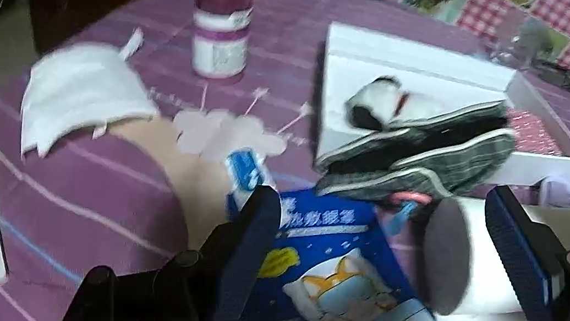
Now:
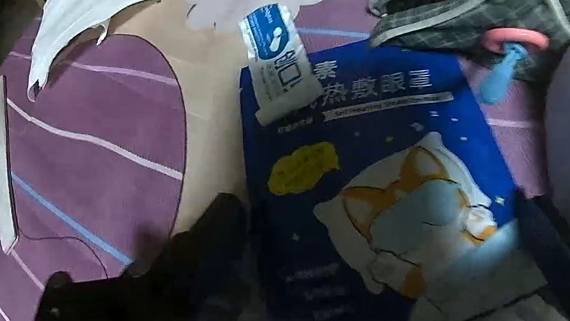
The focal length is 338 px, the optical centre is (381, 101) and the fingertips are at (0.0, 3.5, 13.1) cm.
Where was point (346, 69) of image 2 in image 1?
[302, 205]
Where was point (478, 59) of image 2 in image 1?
[385, 207]
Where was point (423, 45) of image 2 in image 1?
[352, 197]
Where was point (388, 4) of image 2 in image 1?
[329, 166]
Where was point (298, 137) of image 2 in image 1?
[272, 244]
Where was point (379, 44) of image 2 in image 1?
[324, 194]
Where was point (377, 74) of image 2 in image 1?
[321, 210]
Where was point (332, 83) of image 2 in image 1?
[292, 213]
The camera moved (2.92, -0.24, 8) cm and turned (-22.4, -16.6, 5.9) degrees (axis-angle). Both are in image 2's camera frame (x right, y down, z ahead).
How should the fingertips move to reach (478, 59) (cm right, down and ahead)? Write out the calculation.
Same point in image 1: (385, 207)
Lens distortion: too large to triangulate
Depth ≈ 14.6 cm
Right of the camera = (x - centre x) × depth / focal length = (478 - 381) × 14.6 / 338 = 4.2 cm
Down from the camera = (y - centre y) × depth / focal length = (59 - 101) × 14.6 / 338 = -1.8 cm
From the fingertips = (right, down, depth) - fingertips = (4.2, -1.8, 14.6) - (0.0, 3.5, 13.1) = (4.2, -5.3, 1.5) cm
Would the fingertips close on that exact spot? no
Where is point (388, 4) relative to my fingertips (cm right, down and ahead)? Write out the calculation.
Same point in image 1: (329, 166)
Lens distortion: small
With the camera's turn undone = (329, 166) rotated by (22.4, 16.6, -5.9) degrees = (429, 31)
Shift in x = 429 - 388 = 41 px
Pixels from centre = 429 - 381 = 48 px
Depth = (focal length × move right - pixels from centre × move ahead) / shift = (338 × 2.92 - 48 × 8) / 41 = (986.96 - 384) / 41 = 602.96 / 41 = 14.7 cm
Right of the camera = (x - centre x) × depth / focal length = (388 - 381) × 14.7 / 338 = 0.3 cm
Down from the camera = (y - centre y) × depth / focal length = (4 - 101) × 14.7 / 338 = -4.2 cm
From the fingertips = (right, down, depth) - fingertips = (0.3, -4.2, 14.7) - (0.0, 3.5, 13.1) = (0.3, -7.7, 1.6) cm
Would the fingertips close on that exact spot? no
